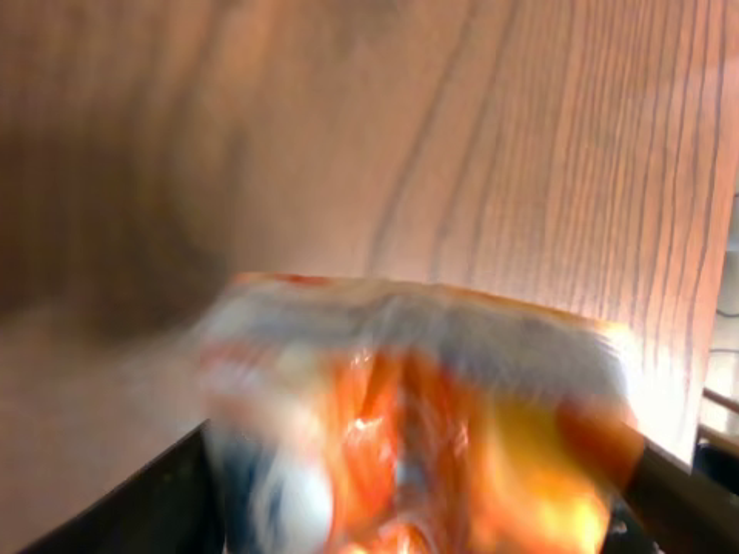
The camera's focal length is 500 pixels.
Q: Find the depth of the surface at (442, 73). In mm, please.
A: 191
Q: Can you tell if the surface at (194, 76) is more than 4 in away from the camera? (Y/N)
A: Y
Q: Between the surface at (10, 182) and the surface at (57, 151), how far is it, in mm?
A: 14
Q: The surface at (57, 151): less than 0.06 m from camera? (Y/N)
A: N
